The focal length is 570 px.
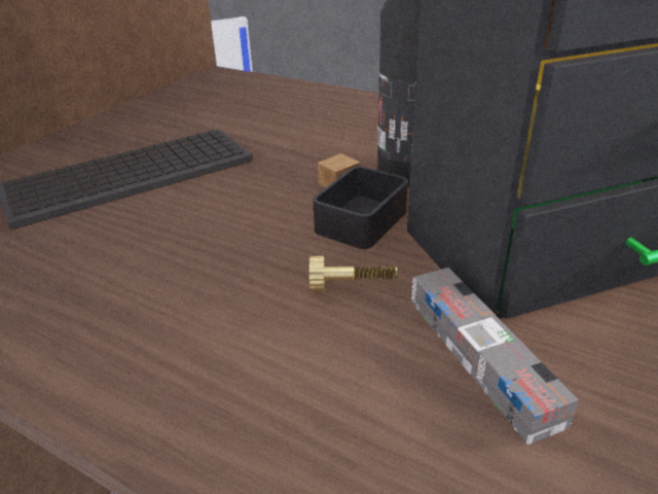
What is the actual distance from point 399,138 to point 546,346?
0.36 m

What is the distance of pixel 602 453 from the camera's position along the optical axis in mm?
458

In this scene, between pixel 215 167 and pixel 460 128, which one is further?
pixel 215 167

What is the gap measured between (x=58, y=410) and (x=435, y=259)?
421 millimetres

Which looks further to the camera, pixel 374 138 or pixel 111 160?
pixel 374 138

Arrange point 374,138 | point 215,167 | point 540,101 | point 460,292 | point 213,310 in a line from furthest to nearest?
point 374,138 > point 215,167 > point 213,310 > point 460,292 > point 540,101

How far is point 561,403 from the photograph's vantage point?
17.91 inches

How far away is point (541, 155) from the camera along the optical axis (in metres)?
0.48

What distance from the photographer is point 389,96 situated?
772 millimetres

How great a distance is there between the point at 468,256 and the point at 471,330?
9.9cm

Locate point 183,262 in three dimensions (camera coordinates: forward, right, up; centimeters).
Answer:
(69.0, -17.5, -1.9)

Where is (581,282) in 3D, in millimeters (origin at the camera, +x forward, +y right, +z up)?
(588, 259, -36)

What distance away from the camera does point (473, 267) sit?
593 mm

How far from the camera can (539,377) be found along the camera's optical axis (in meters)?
0.48

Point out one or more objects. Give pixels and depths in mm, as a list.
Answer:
- box [495,356]: 500 mm
- bolt [343,273]: 625 mm
- tray [360,199]: 801 mm
- keyboard [117,176]: 848 mm

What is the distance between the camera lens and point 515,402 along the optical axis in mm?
468

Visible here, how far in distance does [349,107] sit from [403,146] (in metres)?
0.34

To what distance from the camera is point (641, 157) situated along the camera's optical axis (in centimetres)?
52.1
